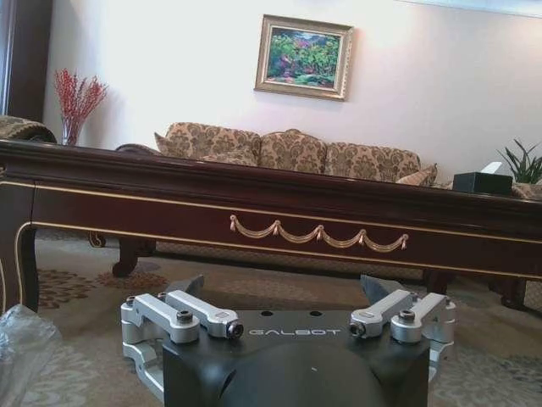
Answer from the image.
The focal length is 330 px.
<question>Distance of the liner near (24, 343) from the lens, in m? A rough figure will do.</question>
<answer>0.36 m</answer>
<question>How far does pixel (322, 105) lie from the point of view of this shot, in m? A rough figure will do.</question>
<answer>2.90 m</answer>
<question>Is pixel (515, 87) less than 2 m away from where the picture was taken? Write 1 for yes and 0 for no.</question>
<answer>0</answer>
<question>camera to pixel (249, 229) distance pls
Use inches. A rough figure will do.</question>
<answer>33 in</answer>
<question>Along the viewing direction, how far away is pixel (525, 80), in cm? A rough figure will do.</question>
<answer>292 cm</answer>
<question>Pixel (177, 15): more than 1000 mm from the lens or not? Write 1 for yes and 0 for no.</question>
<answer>1</answer>
